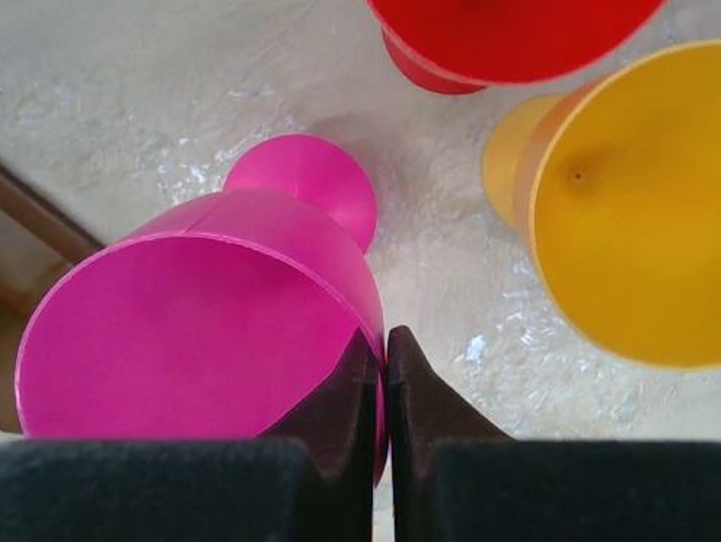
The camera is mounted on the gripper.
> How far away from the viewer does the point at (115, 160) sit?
Roughly 318 millimetres.
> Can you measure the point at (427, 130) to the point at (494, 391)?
Roughly 153 millimetres.
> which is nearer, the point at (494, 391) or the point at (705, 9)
The point at (705, 9).
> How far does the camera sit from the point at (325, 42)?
Roughly 292 millimetres.
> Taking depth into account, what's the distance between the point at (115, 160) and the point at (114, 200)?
Roughly 22 millimetres.
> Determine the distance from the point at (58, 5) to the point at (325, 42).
Roughly 139 millimetres.
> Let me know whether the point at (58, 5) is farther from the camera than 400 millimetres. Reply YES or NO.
NO.
